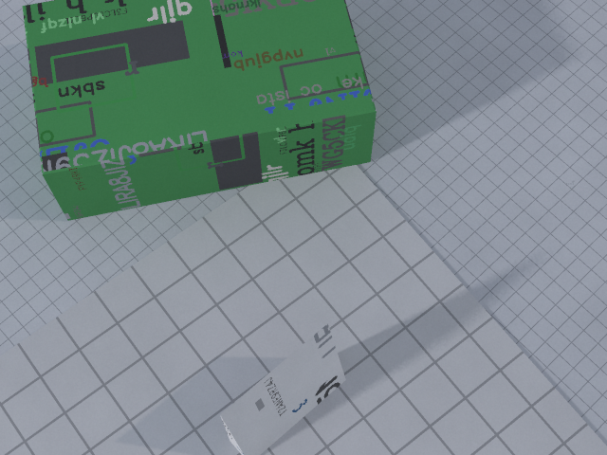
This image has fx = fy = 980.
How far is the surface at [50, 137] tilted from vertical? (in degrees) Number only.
90
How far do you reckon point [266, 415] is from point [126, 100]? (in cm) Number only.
14.8
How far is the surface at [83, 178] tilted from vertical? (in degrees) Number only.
0
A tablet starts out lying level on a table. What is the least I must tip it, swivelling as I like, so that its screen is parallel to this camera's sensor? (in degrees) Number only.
24
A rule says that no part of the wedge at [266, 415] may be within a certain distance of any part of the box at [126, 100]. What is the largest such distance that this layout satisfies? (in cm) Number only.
9.0
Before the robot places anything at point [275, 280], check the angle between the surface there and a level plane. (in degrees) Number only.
0
